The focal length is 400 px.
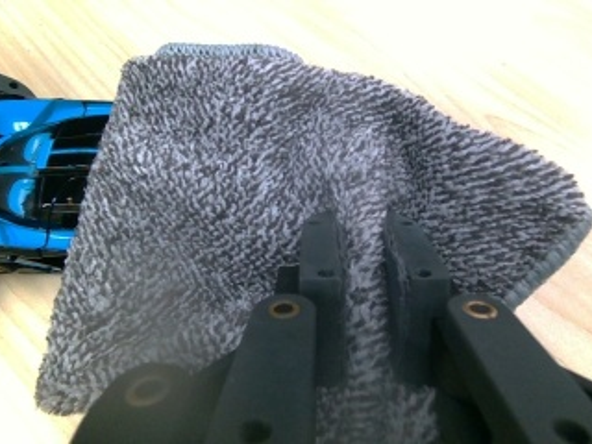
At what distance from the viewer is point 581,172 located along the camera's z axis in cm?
16.3

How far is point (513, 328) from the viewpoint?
0.205ft

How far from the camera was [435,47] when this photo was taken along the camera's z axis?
0.630 feet

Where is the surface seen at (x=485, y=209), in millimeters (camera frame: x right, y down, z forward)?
(48, -3, 98)

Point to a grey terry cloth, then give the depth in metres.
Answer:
[235, 195], 0.110 metres

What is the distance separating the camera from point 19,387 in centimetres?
14.6

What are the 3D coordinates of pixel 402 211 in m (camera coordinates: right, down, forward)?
(0.029, -0.003, 0.107)

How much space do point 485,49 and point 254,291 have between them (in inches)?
6.73

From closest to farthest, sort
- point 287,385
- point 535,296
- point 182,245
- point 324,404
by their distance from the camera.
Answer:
point 287,385 < point 324,404 < point 182,245 < point 535,296

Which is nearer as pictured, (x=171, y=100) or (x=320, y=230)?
(x=320, y=230)

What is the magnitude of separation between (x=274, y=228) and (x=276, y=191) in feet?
0.04

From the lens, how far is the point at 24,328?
15.4 centimetres

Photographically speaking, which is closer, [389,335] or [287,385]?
[287,385]

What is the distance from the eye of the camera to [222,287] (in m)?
0.10

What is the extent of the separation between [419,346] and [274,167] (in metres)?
0.06

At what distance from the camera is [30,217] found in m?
0.14

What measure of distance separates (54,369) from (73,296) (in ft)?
0.05

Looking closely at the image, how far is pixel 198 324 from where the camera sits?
98 millimetres
